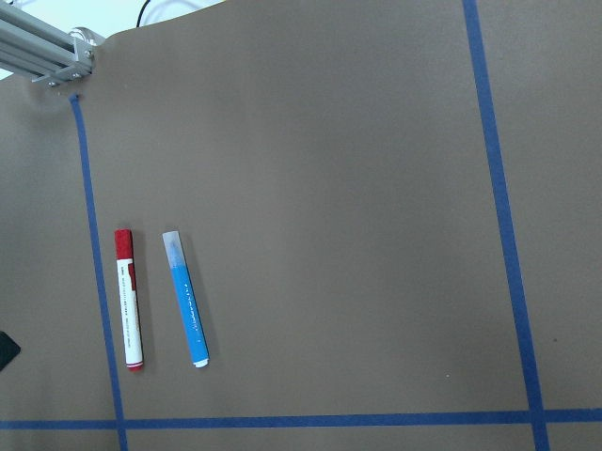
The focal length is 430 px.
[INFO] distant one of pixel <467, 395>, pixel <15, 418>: Pixel <15, 418>.
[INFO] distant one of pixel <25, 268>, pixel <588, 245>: Pixel <25, 268>.
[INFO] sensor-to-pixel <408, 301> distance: 14.3 inches.
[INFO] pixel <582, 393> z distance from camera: 12.7 inches.
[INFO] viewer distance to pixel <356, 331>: 14.8 inches.
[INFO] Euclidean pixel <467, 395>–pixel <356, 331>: 4.0 inches.
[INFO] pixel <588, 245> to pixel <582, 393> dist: 4.4 inches.
